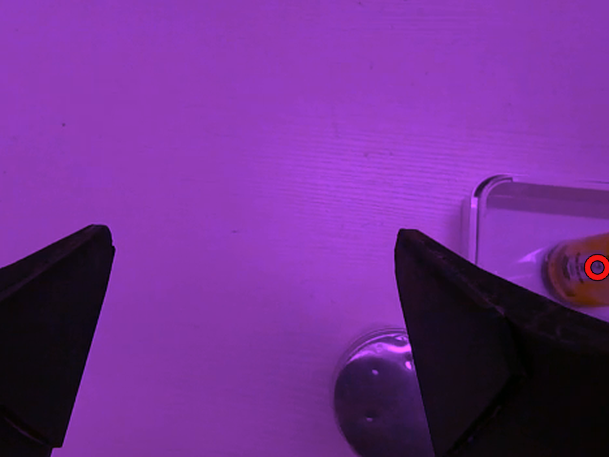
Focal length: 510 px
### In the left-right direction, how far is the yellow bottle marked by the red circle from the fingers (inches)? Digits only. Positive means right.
7.2

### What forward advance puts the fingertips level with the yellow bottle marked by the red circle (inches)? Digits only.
2.2

